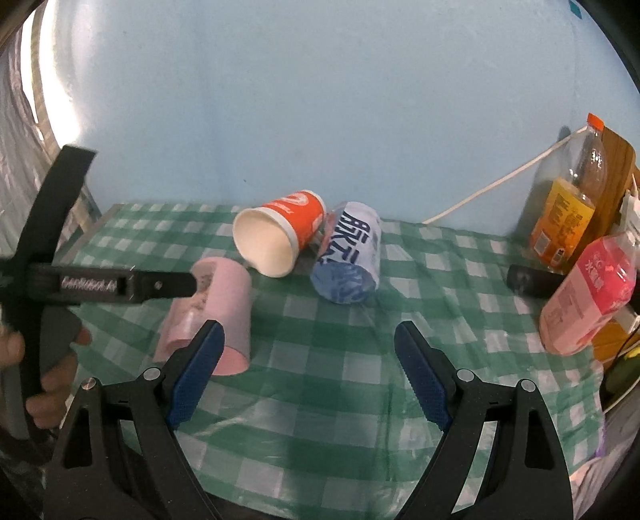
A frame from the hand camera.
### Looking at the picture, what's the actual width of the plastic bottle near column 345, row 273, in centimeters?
6.2

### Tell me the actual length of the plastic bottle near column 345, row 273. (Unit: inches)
4.5

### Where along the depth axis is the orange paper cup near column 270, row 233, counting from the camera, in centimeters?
29.9

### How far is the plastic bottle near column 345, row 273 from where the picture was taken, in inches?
9.1

